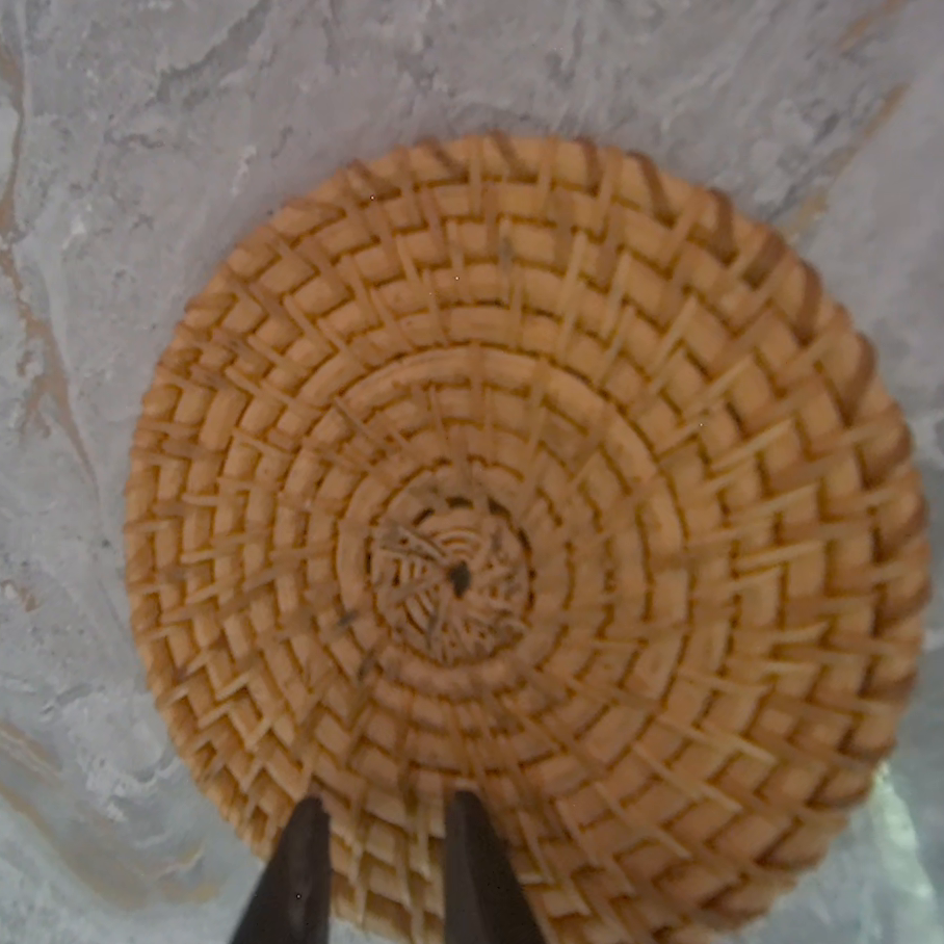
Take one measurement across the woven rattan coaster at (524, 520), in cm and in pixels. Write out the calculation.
Physical size ~ 10.6 cm
Opposite edges: (129, 470), (922, 631)
Size in the image = sqrt((922 - 129)**2 + (631 - 470)**2) = 809 px
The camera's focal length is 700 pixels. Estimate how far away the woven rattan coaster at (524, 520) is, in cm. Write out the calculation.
Distance = focal length * physical size / size in the image = 700 * 10.6 / 809 = 9.2 cm
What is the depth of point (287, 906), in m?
0.073
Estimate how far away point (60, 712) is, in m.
0.122
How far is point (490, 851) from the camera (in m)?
0.081
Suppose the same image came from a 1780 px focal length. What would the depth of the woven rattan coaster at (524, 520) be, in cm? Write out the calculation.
Distance = focal length * physical size / size in the image = 1780 * 10.6 / 809 = 23.3 cm
